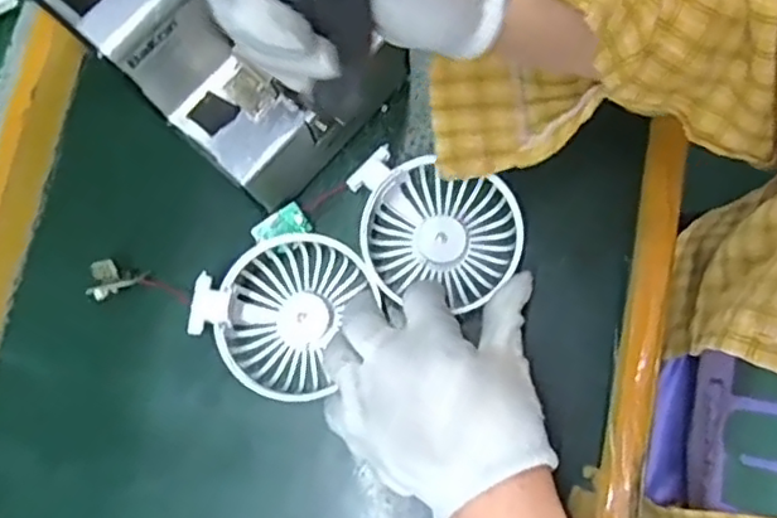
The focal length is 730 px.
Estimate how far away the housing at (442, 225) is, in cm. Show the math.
Endpoints: (359, 235), (524, 235)
Actual size ≈ 9.5 cm
Size in the image = 524 - 359 = 165 px
Distance = focal length × actual size / size in the image = 730 × 9.5 / 165 = 42.0 cm
